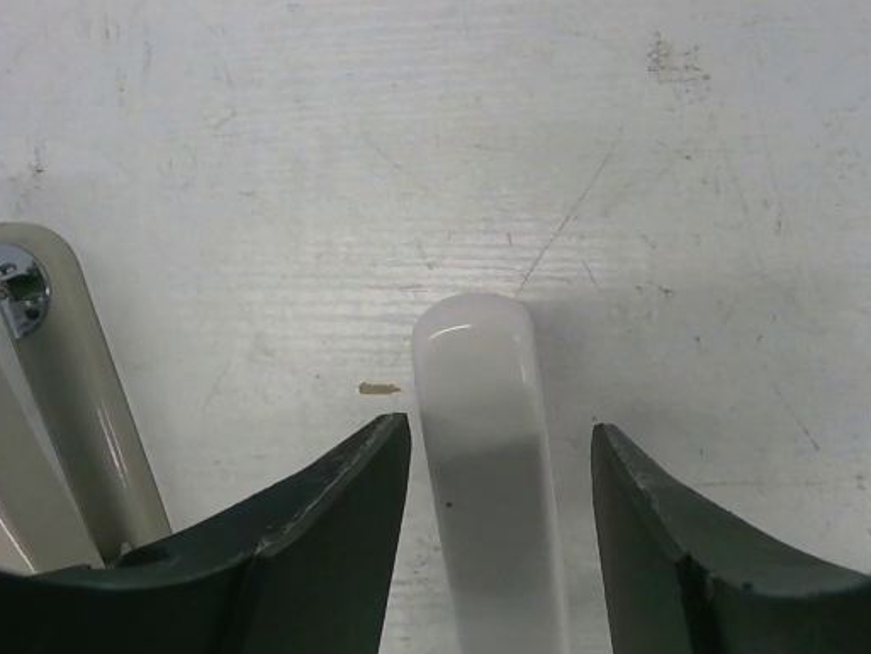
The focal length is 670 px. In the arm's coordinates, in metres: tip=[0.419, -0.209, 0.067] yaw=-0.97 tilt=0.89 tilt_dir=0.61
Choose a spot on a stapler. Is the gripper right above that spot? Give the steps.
Stapler: pixel (68, 488)
Where the gripper would land: (499, 431)
Offset right in the picture ~ -0.121 m
Offset up in the picture ~ -0.020 m
Picture right, in the arm's axes = (cos(yaw), sin(yaw)) = (cos(-0.97), sin(-0.97)) = (0.565, -0.825)
Picture up, in the arm's axes = (-sin(yaw), cos(yaw)) = (0.825, 0.565)
Move = offset right * picture right + offset up * picture up = -0.121 * (0.565, -0.825) + (-0.020) * (0.825, 0.565) = (-0.085, 0.089) m
Target = tip + move = (0.419, -0.209) + (-0.085, 0.089) = (0.334, -0.120) m
Distance to move = sqrt((-0.085)**2 + 0.089**2) = 0.123 m
Lined up (within 0.02 m)? 0.123 >= 0.02, so no
